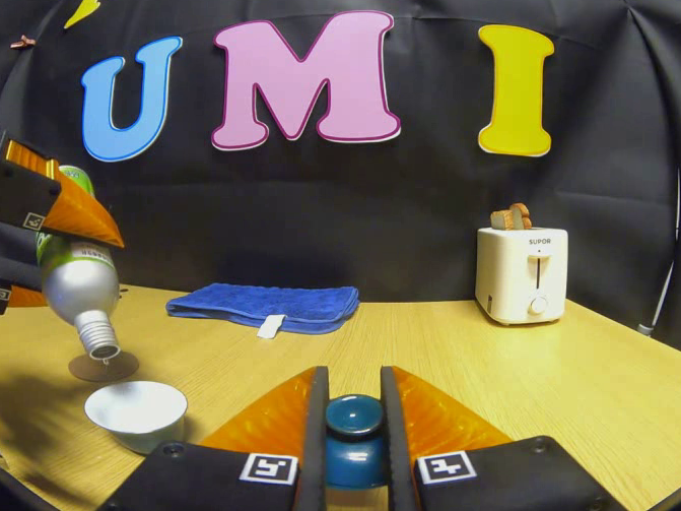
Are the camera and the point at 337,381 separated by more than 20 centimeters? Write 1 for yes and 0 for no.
1
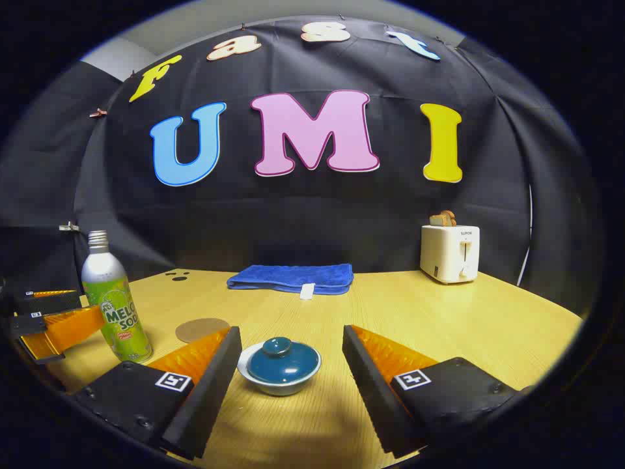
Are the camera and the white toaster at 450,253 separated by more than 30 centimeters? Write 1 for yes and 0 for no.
1
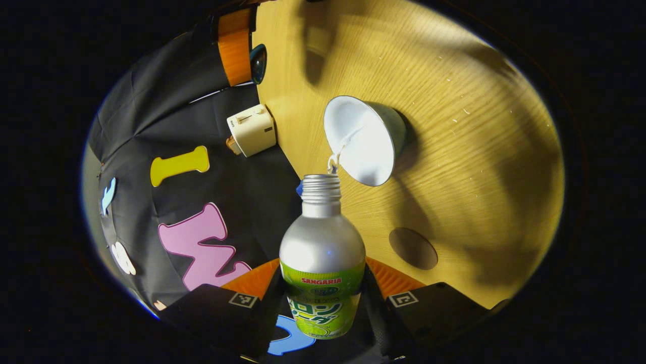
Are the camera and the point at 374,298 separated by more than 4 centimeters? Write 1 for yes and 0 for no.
1
